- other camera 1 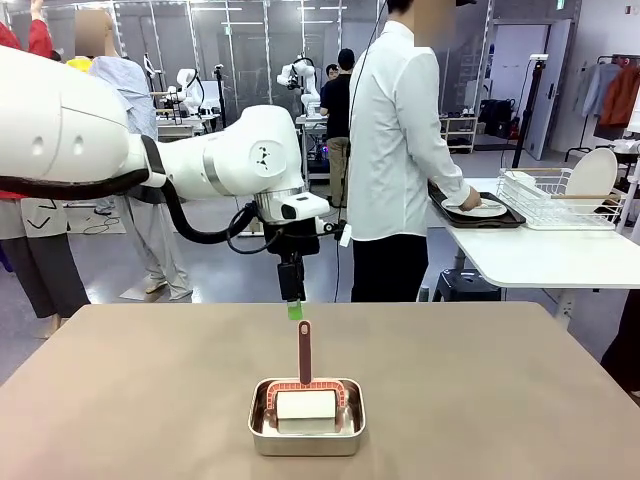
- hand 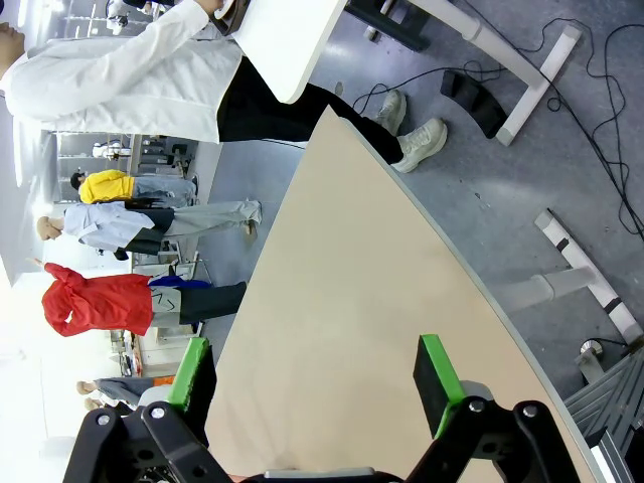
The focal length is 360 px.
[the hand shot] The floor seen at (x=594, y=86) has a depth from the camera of 813 millimetres.
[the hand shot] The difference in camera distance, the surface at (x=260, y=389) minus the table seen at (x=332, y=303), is 224 millimetres.
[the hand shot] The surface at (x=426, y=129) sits 1303 millimetres from the camera.
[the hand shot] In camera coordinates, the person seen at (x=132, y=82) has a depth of 780 millimetres.
